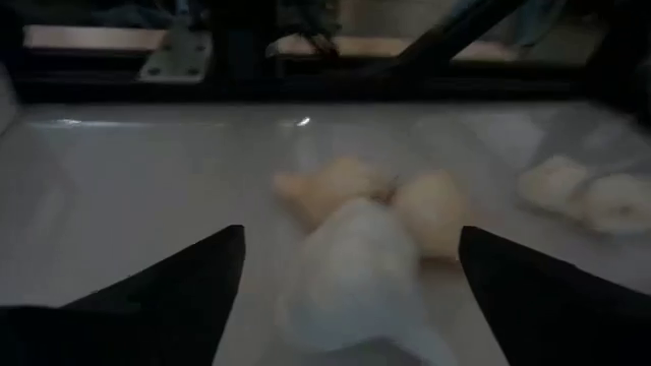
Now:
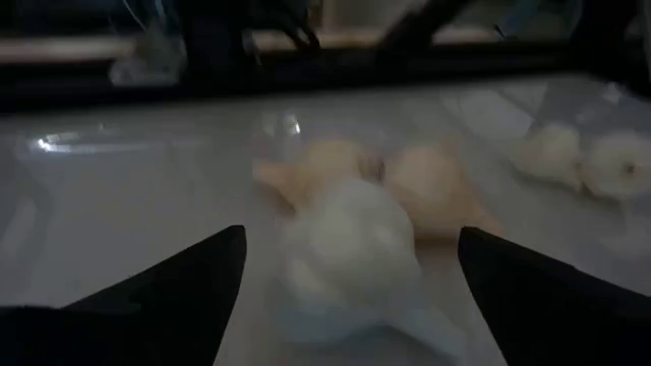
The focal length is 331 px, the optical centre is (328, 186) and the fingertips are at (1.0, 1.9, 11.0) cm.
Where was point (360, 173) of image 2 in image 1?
[371, 194]
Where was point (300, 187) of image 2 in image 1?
[314, 202]
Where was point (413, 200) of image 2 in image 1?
[420, 224]
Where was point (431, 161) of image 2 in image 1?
[441, 186]
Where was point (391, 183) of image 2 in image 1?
[399, 207]
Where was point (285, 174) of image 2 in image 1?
[300, 186]
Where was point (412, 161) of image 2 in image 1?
[425, 189]
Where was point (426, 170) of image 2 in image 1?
[436, 195]
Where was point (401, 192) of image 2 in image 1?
[408, 216]
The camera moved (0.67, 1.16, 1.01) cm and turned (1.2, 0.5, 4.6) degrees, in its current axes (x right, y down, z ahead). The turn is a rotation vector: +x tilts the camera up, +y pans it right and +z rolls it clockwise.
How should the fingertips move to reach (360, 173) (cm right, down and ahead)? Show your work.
Match in image 1: (371, 194)
Lens distortion: small
With the camera's turn undone = (371, 194) rotated by (-1.2, -0.5, -4.6) degrees = (369, 198)
Disparity in y = 198 - 173 = 25 px
Pixels from centre = 198 - 186 = 12 px
Depth = (focal length × move down - pixels from centre × move ahead) / disparity = (331 × 1.16 - 12 × 1.01) / 25 = (383.96 - 12.12) / 25 = 371.84 / 25 = 14.9 cm
Right of the camera = (x - centre x) × depth / focal length = (360 - 328) × 14.9 / 331 = 1.4 cm
Down from the camera = (y - centre y) × depth / focal length = (173 - 186) × 14.9 / 331 = -0.6 cm
Offset = (right, down, depth) - fingertips = (1.4, -0.6, 14.9) - (1.0, 1.9, 11.0) = (0.4, -2.5, 3.9) cm
Between the fingers? no
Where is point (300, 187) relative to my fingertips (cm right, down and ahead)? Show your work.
Match in image 1: (314, 202)
Lens distortion: small
With the camera's turn undone = (314, 202) rotated by (-1.2, -0.5, -4.6) degrees = (313, 210)
Disparity in y = 210 - 187 = 23 px
Pixels from centre = 210 - 186 = 24 px
Depth = (focal length × move down - pixels from centre × move ahead) / disparity = (331 × 1.16 - 24 × 1.01) / 23 = (383.96 - 24.24) / 23 = 359.72 / 23 = 15.6 cm
Right of the camera = (x - centre x) × depth / focal length = (300 - 328) × 15.6 / 331 = -1.3 cm
Down from the camera = (y - centre y) × depth / focal length = (187 - 186) × 15.6 / 331 = 0.0 cm
Offset = (right, down, depth) - fingertips = (-1.3, 0.0, 15.6) - (1.0, 1.9, 11.0) = (-2.3, -1.9, 4.6) cm
Between the fingers? no
